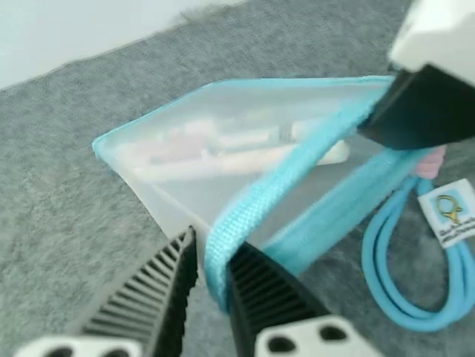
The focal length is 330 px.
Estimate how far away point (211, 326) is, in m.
0.175
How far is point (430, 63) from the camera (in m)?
0.087
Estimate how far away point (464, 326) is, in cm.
15.0
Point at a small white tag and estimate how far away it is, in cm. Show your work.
Pixel: (447, 220)
Opposite edges: (441, 186), (466, 237)
Apparent size = sqrt((466 - 441)^2 + (237 - 186)^2) = 57 px
Actual size: about 3.1 cm
Distance from the camera = focal length * actual size / apparent size = 330 * 3.1 / 57 = 17.9 cm
